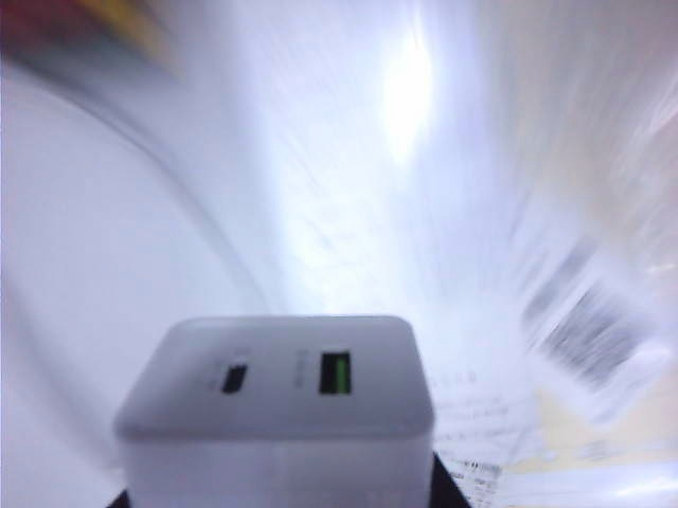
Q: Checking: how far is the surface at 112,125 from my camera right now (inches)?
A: approximately 8.9 inches
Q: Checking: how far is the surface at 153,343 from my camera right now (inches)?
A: approximately 9.6 inches
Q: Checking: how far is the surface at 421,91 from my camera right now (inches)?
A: approximately 7.4 inches
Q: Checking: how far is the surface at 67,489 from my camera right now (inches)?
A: approximately 10.4 inches
